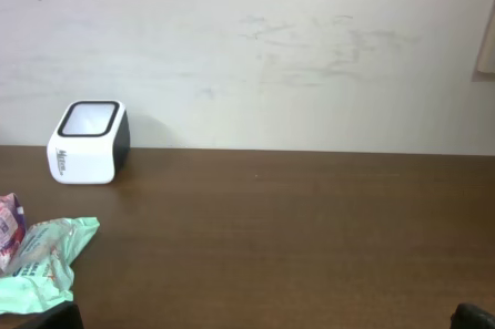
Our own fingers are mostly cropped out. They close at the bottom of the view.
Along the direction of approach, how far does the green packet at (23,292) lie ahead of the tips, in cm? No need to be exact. 16
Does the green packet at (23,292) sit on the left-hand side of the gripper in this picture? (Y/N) Y
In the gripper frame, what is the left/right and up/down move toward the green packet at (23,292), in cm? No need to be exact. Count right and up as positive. [-20, -13]
